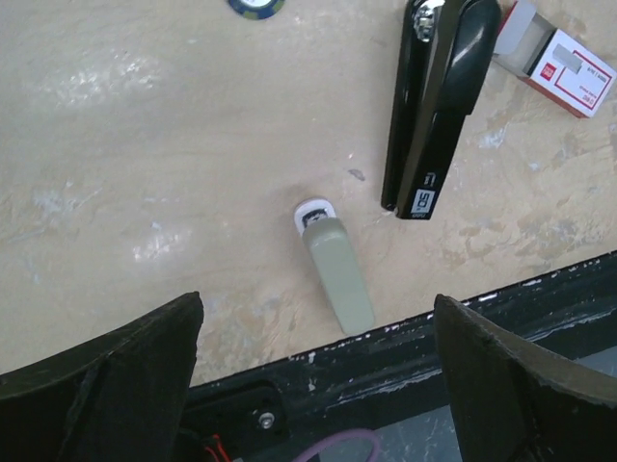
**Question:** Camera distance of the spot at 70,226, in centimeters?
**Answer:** I'd estimate 28.8 centimeters.

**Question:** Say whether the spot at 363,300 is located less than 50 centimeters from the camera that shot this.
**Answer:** yep

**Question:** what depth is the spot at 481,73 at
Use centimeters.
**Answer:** Somewhere near 22.8 centimeters.

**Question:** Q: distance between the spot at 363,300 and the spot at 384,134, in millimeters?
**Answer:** It's about 121 millimeters.

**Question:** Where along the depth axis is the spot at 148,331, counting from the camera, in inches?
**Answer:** Roughly 4.3 inches.

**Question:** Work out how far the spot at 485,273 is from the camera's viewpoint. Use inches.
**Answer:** About 14.1 inches from the camera.

